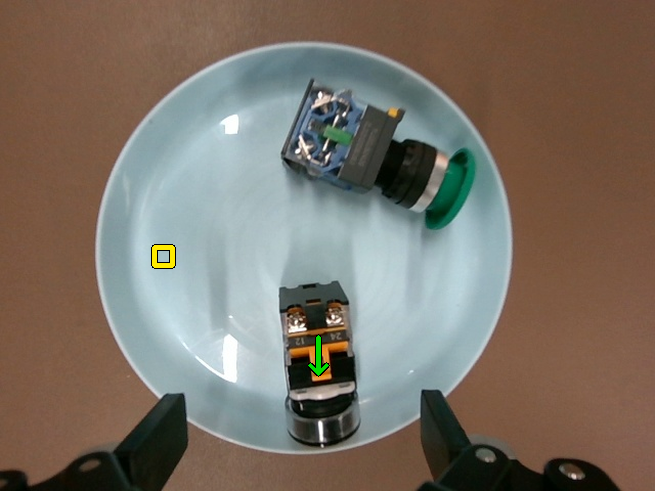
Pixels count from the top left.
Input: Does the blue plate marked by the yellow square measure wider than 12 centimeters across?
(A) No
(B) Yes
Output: B
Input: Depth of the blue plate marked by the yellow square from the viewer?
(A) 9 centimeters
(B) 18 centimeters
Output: B
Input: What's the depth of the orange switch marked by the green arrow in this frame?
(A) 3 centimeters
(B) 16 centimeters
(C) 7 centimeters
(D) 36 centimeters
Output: B
